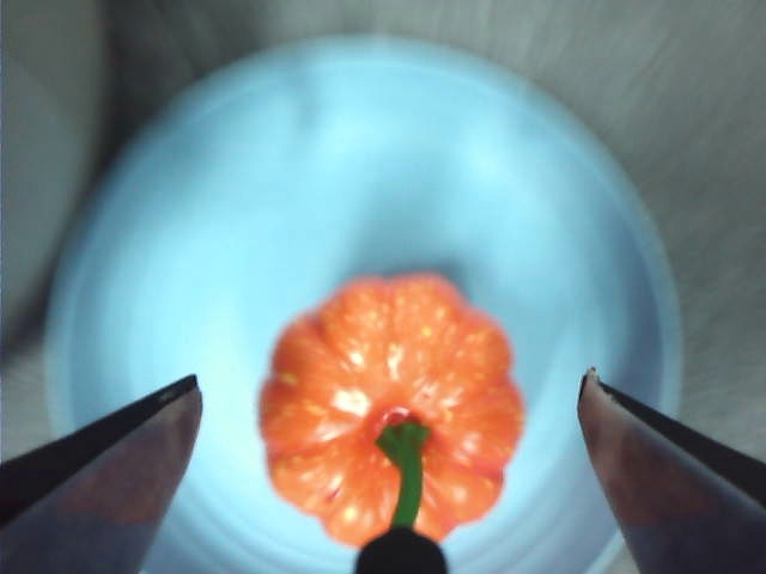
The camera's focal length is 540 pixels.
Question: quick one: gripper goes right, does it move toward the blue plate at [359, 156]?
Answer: No.

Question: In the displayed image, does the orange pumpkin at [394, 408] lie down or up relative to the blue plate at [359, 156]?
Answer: down

